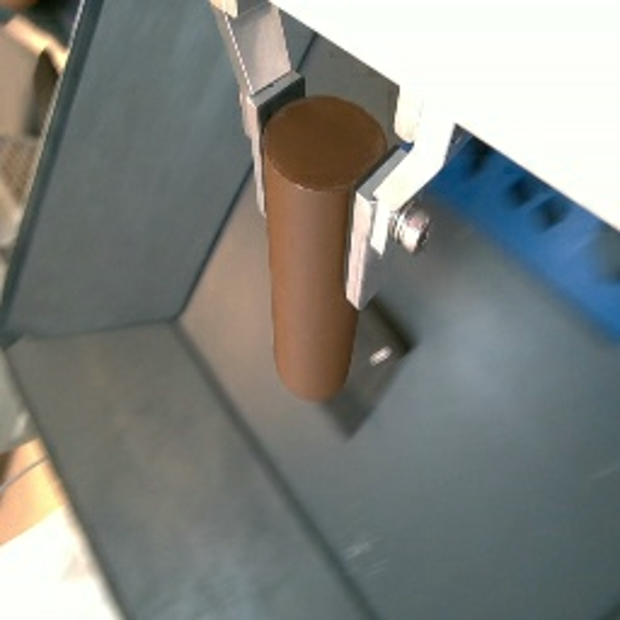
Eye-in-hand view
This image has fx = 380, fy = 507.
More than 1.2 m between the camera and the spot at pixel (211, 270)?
No.
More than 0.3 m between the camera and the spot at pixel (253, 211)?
Yes.
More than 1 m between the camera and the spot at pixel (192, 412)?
No.
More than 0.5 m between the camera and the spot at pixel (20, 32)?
Yes.
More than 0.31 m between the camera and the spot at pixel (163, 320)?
Yes.
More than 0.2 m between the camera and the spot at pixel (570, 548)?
Yes.
